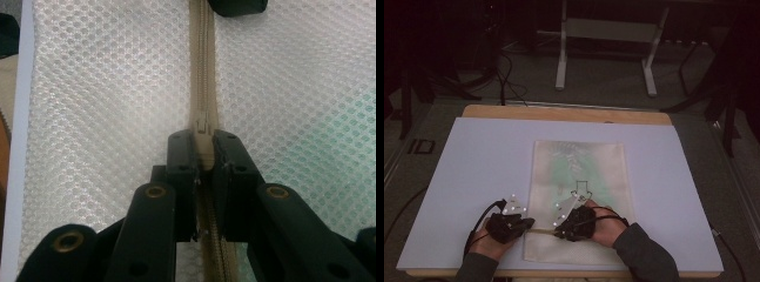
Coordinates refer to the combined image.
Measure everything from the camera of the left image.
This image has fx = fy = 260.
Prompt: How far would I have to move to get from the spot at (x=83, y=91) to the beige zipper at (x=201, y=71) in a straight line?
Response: Around 5.8 centimeters.

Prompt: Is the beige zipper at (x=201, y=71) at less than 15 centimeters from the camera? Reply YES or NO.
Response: YES.

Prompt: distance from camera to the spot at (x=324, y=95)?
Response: 12.5 centimeters from the camera.

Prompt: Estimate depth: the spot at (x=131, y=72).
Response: 12.4 centimeters from the camera.

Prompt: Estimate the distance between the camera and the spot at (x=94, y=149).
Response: About 11.6 centimeters from the camera.

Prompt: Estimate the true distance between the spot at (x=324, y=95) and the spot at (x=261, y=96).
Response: Somewhere around 3.0 centimeters.

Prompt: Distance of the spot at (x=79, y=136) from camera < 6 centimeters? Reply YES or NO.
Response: NO.

